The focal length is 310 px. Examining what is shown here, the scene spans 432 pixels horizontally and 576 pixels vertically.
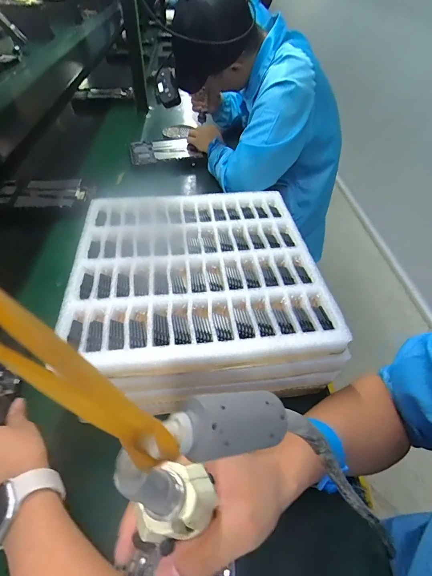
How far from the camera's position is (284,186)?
35.79 inches

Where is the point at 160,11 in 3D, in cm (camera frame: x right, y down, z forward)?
(-36.4, -182.9, 206.8)

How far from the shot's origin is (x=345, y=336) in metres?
0.361

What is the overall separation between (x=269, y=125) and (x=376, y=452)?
66.7 centimetres

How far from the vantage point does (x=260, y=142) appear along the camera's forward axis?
708 millimetres

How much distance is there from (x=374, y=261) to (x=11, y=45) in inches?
81.99

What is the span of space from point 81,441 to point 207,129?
0.827 m

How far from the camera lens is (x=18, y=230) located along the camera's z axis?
27.29 inches

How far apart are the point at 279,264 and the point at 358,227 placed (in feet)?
3.871

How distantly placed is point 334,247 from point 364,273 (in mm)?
214

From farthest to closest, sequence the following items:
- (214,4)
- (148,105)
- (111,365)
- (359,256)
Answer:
(359,256)
(148,105)
(214,4)
(111,365)

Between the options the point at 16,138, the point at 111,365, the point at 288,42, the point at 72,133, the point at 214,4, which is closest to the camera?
the point at 111,365

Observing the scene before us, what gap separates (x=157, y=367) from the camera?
1.147 ft

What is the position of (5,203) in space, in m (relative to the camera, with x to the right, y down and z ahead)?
(-0.487, -0.195, 0.726)

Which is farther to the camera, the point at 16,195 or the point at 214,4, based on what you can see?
the point at 16,195

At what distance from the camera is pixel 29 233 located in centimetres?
69.4

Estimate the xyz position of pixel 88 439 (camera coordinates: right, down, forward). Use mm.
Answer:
(-182, 216, 448)

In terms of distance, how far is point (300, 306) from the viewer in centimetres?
40.6

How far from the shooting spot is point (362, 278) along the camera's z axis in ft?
5.165

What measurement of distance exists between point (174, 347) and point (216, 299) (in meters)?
0.091

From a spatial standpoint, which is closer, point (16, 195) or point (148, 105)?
point (16, 195)

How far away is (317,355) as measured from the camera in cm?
37.4

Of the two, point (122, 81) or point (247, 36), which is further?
point (122, 81)
